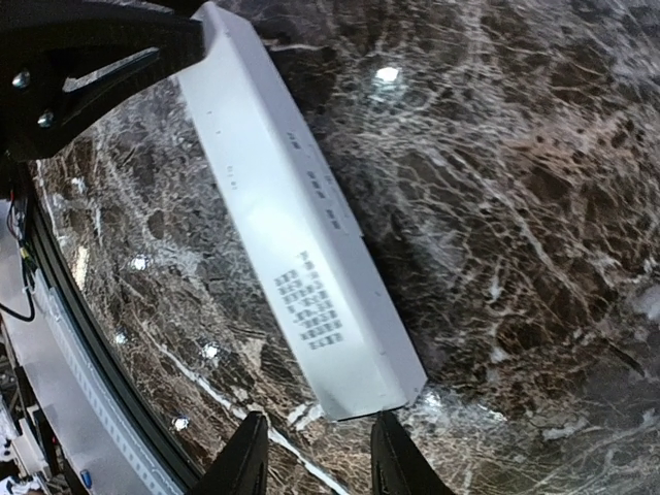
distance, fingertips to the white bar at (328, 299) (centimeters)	3.8
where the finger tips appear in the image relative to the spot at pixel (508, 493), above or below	above
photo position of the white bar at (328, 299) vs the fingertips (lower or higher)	higher
